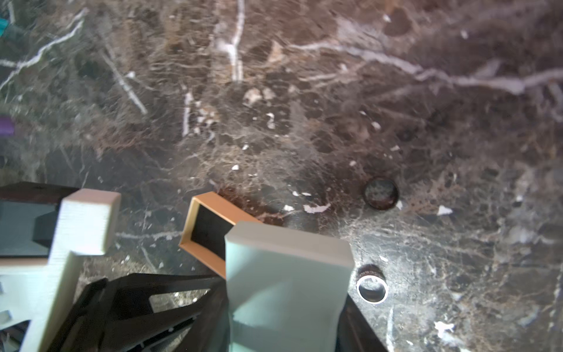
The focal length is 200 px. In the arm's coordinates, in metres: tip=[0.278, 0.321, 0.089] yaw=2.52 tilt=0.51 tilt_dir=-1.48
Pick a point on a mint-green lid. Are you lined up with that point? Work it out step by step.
Mint-green lid: pixel (286, 258)
Where the gripper would land: (279, 294)
Error right in the image ≈ 0.008 m
Error up in the image ≈ 0.024 m
Image right, in the arm's axes = (cos(yaw), sin(yaw)) = (cos(2.52), sin(2.52)) = (-0.813, 0.582)
Image up, in the arm's axes = (-sin(yaw), cos(yaw)) = (-0.582, -0.813)
Move = error right × image right + error up × image up = 0.008 × (-0.813, 0.582) + 0.024 × (-0.582, -0.813) = (-0.020, -0.015) m
Target = tip + move = (0.278, 0.321) + (-0.020, -0.015) = (0.258, 0.306) m
Length of the move = √((-0.020)² + (-0.015)²) = 0.025 m
Lined up (within 0.02 m)? 0.025 ≥ 0.02, so no
